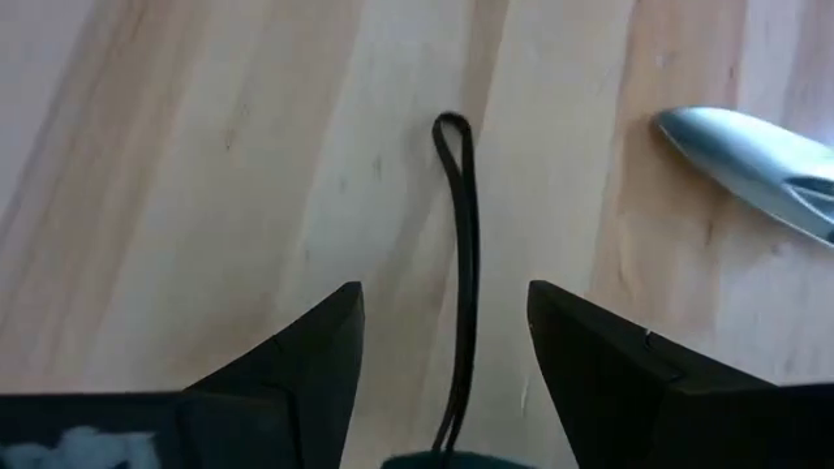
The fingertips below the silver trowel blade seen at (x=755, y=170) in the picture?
yes
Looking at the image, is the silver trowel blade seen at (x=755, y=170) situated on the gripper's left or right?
right
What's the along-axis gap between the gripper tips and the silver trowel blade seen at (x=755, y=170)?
3.8 cm
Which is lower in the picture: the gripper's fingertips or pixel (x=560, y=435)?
pixel (x=560, y=435)
